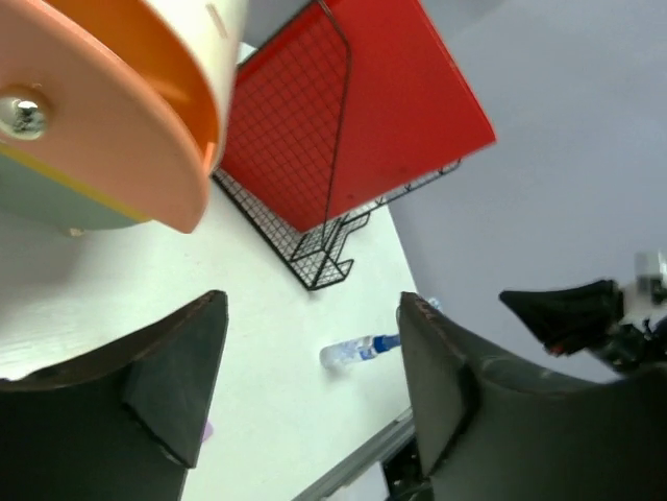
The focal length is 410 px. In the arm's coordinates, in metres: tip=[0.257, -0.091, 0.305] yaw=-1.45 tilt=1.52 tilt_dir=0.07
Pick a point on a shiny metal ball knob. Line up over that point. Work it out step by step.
Shiny metal ball knob: at (24, 106)
Going straight down, the gripper lands at: (25, 419)
Error right in the image ≈ -0.101 m
Error up in the image ≈ 0.078 m
Image right, in the arm's axes = (cos(yaw), sin(yaw)) = (cos(-1.45), sin(-1.45)) = (0.121, -0.993)
Image up, in the arm's axes = (-sin(yaw), cos(yaw)) = (0.993, 0.121)
Move = error right · image right + error up · image up = -0.101 · (0.121, -0.993) + 0.078 · (0.993, 0.121) = (0.065, 0.110) m
Target = tip + move = (0.257, -0.091) + (0.065, 0.110) = (0.322, 0.019) m
Distance to move = √(0.065² + 0.110²) = 0.128 m
Lined up to begin with (within 0.02 m)? 0.128 ≥ 0.02, so no
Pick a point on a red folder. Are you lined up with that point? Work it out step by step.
Red folder: at (388, 96)
Going straight down, the gripper lands at: (25, 419)
Error right in the image ≈ 0.149 m
Error up in the image ≈ 0.327 m
Image right, in the arm's axes = (cos(yaw), sin(yaw)) = (cos(-1.45), sin(-1.45)) = (0.121, -0.993)
Image up, in the arm's axes = (-sin(yaw), cos(yaw)) = (0.993, 0.121)
Move = error right · image right + error up · image up = 0.149 · (0.121, -0.993) + 0.327 · (0.993, 0.121) = (0.343, -0.108) m
Target = tip + move = (0.257, -0.091) + (0.343, -0.108) = (0.600, -0.199) m
Distance to move = √(0.343² + (-0.108)²) = 0.360 m
Lined up (within 0.02 m)? 0.360 ≥ 0.02, so no
